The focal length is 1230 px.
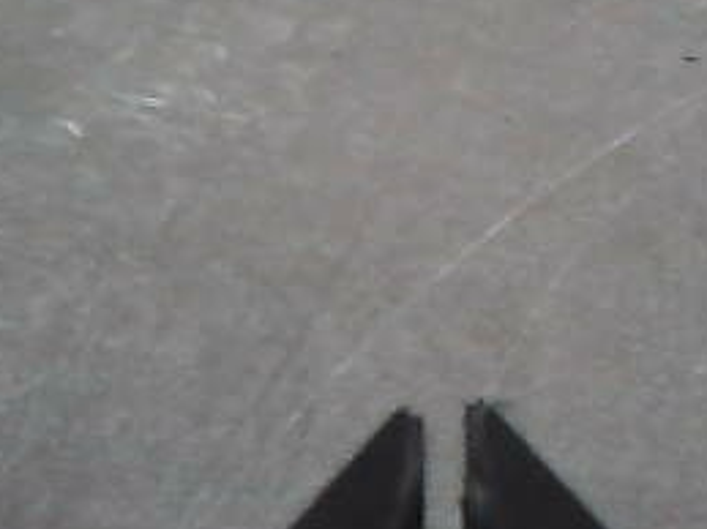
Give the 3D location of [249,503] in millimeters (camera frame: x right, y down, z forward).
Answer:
(-22, 50, 270)

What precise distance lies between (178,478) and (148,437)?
1.4 cm

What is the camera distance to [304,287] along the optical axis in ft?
1.07

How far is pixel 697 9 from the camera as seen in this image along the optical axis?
0.47m

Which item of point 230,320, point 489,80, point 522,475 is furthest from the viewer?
point 489,80

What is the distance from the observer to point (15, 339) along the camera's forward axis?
30.2 centimetres

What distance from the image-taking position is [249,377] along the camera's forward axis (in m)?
0.30

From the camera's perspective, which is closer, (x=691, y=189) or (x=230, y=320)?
(x=230, y=320)

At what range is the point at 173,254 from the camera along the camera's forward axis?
1.085 feet

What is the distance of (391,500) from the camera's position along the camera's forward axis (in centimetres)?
10.5

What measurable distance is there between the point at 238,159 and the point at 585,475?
0.474ft

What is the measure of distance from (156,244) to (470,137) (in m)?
0.11

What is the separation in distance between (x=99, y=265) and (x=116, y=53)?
110 millimetres

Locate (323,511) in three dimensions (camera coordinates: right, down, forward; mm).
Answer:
(-2, 20, 104)

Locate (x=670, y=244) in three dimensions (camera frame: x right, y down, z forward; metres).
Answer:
(0.092, -0.006, 0.354)

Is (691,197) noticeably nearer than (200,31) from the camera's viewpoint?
Yes

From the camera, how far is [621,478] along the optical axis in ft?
0.93

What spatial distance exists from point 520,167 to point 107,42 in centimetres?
14.5

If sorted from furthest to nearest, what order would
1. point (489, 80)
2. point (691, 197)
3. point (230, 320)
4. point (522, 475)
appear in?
point (489, 80) > point (691, 197) > point (230, 320) > point (522, 475)

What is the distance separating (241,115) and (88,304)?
0.10 metres

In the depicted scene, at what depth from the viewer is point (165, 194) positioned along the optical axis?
1.151 ft

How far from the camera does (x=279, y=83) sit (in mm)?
403
